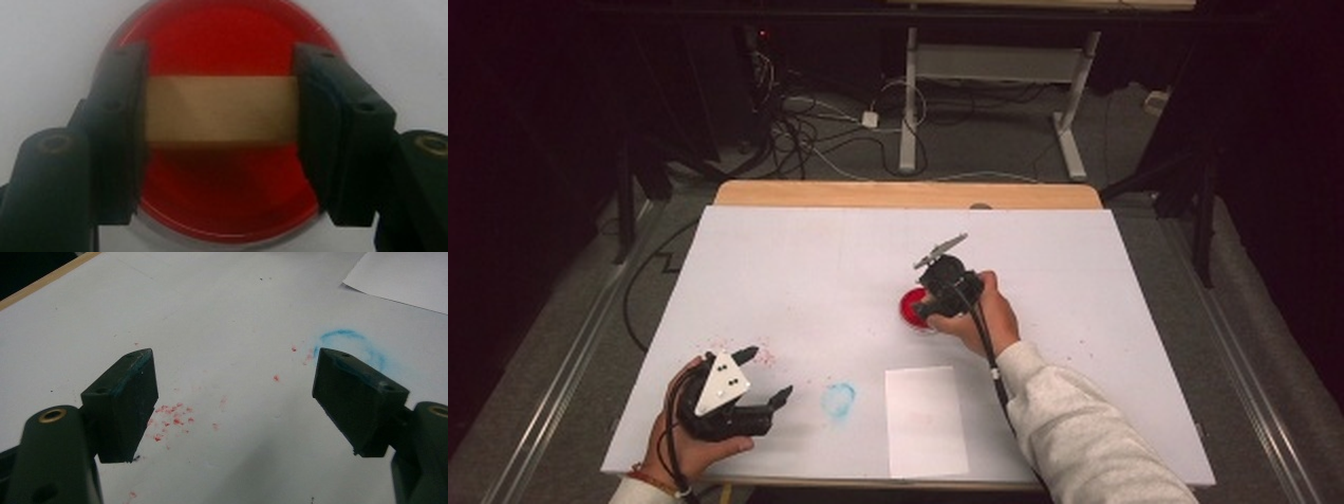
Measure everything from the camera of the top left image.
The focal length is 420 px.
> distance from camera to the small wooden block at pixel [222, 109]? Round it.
9 cm
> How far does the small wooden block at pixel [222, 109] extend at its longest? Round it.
3 cm
